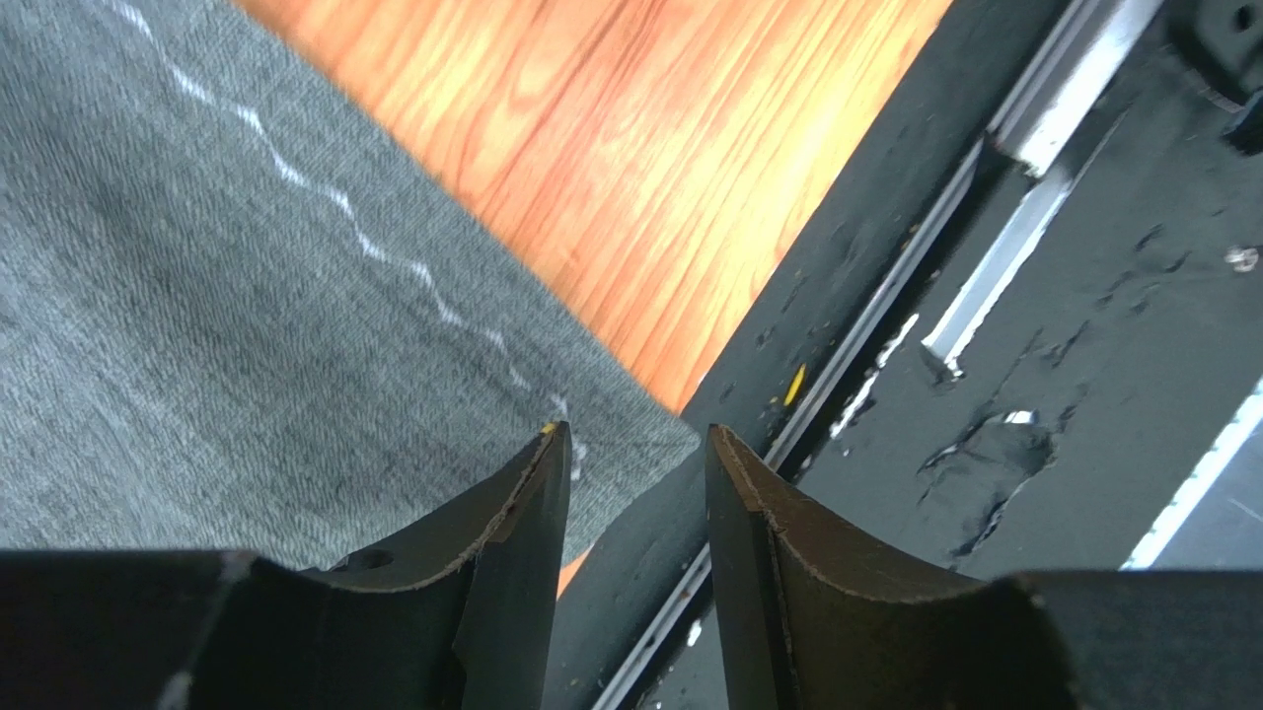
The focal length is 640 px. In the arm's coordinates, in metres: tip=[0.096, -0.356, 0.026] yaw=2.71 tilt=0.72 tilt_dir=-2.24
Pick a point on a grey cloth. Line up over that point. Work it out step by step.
Grey cloth: at (291, 356)
Going straight down, the gripper lands at: (625, 424)
Error right in the image ≈ -0.077 m
Error up in the image ≈ 0.019 m
Image right, in the arm's axes = (cos(yaw), sin(yaw)) = (cos(2.71), sin(2.71)) = (-0.908, 0.418)
Image up, in the arm's axes = (-sin(yaw), cos(yaw)) = (-0.418, -0.908)
Move = error right * image right + error up * image up = -0.077 * (-0.908, 0.418) + 0.019 * (-0.418, -0.908) = (0.062, -0.049) m
New position = tip + move = (0.096, -0.356) + (0.062, -0.049) = (0.158, -0.405) m
Length of the move = sqrt(0.062^2 + (-0.049)^2) = 0.079 m
Lined up before moving (within 0.02 m)? 0.079 >= 0.02, so no
